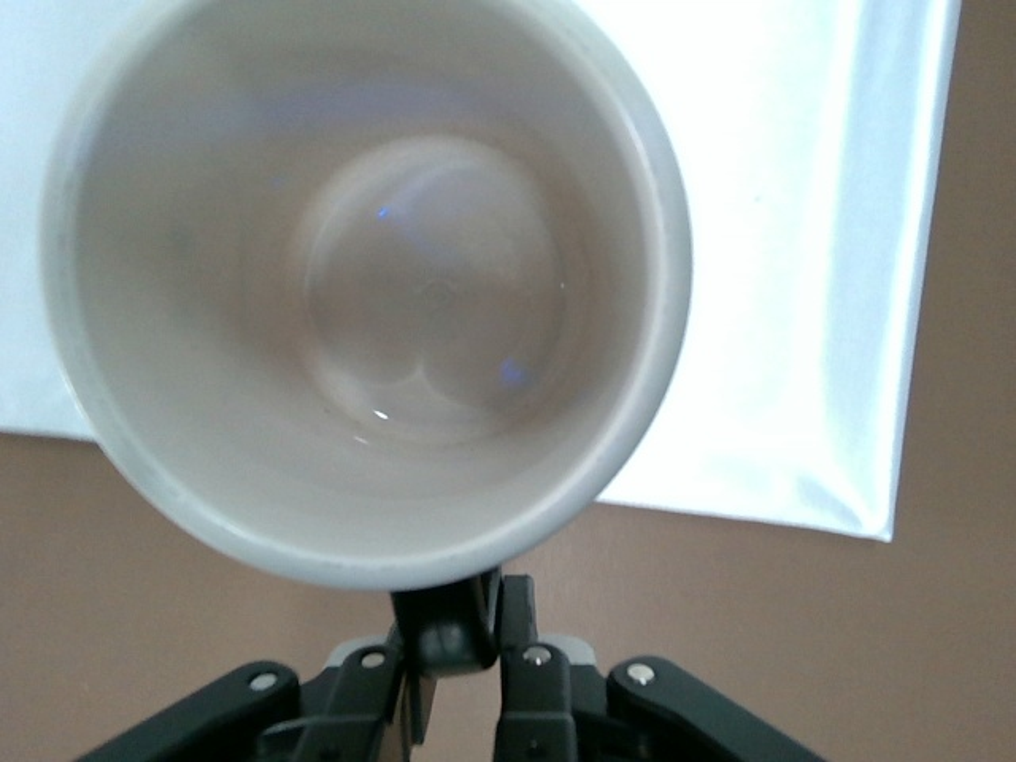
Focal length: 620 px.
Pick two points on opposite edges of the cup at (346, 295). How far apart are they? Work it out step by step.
Real size ≈ 13.5 cm
Edges: (46, 295), (688, 295)
Size in the image = 688 - 46 = 642 px
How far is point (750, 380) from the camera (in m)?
0.285
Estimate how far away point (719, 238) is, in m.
0.286
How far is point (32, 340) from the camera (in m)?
0.284
